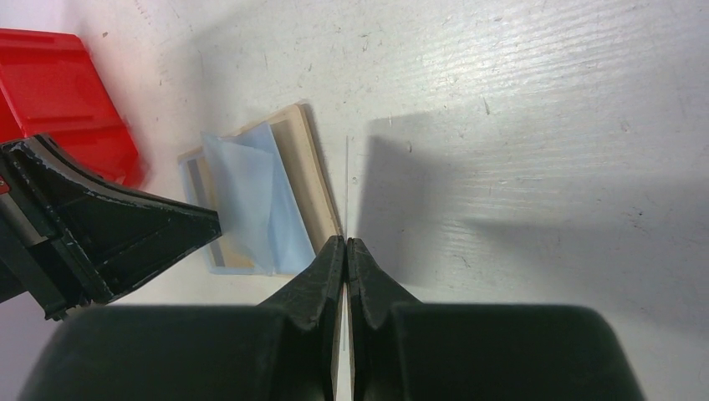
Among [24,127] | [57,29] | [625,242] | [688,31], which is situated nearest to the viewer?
[688,31]

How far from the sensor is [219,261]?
28.9cm

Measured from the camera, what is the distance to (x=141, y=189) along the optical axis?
37.0cm

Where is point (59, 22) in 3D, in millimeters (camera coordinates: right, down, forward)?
(-320, -195, 392)

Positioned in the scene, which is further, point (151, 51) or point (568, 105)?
point (151, 51)

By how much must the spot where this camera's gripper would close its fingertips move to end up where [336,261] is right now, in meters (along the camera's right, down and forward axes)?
(-0.002, 0.001, -0.039)

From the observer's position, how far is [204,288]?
1.106ft

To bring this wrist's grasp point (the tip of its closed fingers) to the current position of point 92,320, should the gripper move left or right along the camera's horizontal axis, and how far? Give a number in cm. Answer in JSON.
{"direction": "left", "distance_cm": 2.0}

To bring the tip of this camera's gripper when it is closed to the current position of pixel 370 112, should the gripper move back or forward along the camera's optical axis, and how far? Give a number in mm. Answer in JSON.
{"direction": "forward", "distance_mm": 29}

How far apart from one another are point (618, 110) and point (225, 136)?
0.224 meters

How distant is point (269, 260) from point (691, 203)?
0.216 metres

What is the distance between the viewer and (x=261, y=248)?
0.814 ft

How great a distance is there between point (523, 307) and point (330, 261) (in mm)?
81

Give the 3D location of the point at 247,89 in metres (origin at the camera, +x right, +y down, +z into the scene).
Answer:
(-0.067, -0.070, 0.230)

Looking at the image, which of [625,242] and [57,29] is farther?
[57,29]

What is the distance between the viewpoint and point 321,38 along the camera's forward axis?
0.606 feet

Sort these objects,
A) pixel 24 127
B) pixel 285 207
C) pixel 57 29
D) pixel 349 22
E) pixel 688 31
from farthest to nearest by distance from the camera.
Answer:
1. pixel 57 29
2. pixel 24 127
3. pixel 285 207
4. pixel 349 22
5. pixel 688 31

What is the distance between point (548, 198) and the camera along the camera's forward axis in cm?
13.8

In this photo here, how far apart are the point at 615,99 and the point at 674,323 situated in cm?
8.0

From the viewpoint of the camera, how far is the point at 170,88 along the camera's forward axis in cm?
28.6

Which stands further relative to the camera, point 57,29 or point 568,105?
point 57,29

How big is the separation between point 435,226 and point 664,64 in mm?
100

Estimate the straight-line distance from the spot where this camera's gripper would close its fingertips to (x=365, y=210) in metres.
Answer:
0.049

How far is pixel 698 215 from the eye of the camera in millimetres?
113

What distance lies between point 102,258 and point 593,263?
24.9cm

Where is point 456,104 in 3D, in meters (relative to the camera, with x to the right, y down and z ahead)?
(0.044, -0.040, 0.151)

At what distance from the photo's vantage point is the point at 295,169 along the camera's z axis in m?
0.218
